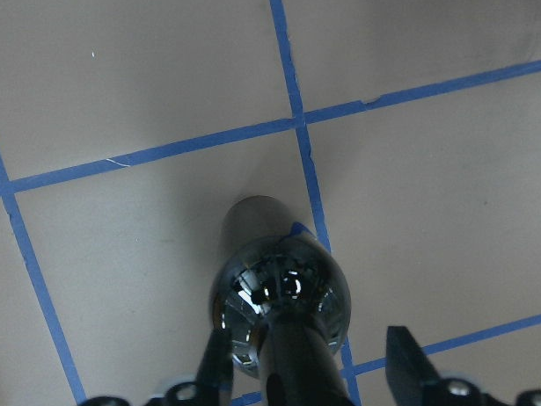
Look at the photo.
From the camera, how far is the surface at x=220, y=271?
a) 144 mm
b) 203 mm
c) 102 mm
b) 203 mm
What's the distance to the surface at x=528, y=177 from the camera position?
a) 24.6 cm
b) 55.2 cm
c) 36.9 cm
c) 36.9 cm
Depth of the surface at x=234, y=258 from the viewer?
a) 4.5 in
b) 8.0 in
b) 8.0 in
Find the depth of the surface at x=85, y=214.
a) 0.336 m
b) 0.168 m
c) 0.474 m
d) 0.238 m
a) 0.336 m
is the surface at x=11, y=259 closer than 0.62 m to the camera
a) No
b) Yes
b) Yes
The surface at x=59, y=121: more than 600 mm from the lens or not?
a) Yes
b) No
b) No
